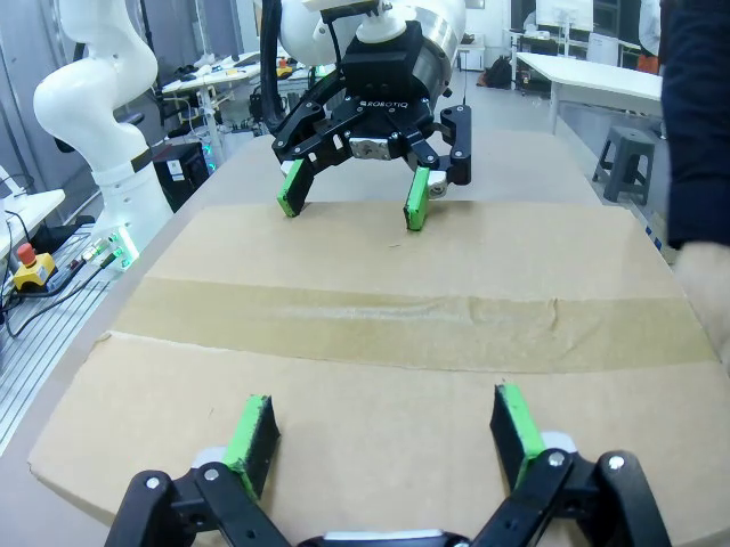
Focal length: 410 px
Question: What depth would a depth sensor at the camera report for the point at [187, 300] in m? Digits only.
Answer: 0.207

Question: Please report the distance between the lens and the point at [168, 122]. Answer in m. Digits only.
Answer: 2.725

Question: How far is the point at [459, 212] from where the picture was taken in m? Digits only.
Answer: 0.275

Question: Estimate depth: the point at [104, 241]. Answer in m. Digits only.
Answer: 0.647

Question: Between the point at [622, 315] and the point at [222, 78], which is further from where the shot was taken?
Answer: point at [222, 78]

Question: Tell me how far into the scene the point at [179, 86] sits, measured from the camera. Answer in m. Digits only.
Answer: 1.869

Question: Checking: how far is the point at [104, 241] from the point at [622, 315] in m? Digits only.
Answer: 0.772

